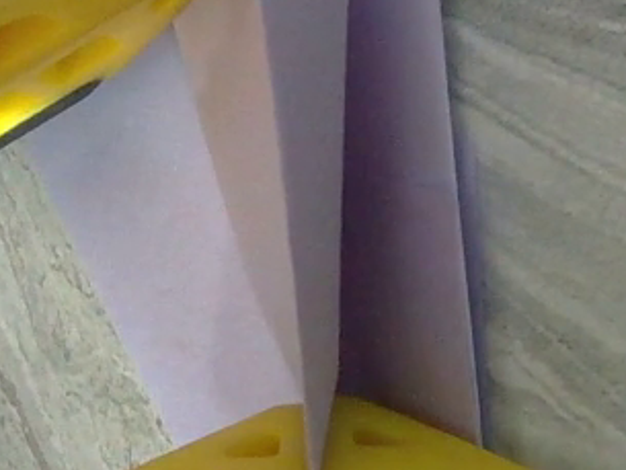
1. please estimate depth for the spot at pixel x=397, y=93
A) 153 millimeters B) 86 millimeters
B)
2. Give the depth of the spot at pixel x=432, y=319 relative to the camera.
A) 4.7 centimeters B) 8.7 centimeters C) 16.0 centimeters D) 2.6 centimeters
B)
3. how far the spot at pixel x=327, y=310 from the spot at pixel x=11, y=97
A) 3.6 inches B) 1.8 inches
B)
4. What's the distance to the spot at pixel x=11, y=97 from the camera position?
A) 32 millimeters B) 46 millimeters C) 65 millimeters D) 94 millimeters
D)
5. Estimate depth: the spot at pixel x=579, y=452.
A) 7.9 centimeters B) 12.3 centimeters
A)
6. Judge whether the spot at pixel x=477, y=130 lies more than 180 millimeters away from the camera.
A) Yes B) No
B)
